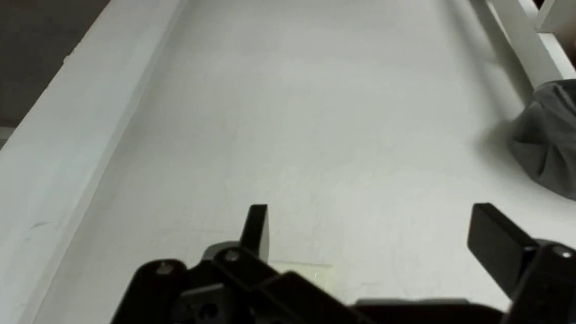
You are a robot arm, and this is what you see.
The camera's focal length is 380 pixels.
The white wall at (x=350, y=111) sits 40.2cm from the camera.
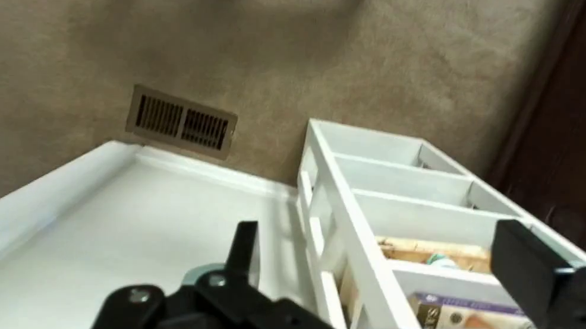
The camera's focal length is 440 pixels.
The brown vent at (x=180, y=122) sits 117.5cm from the camera.
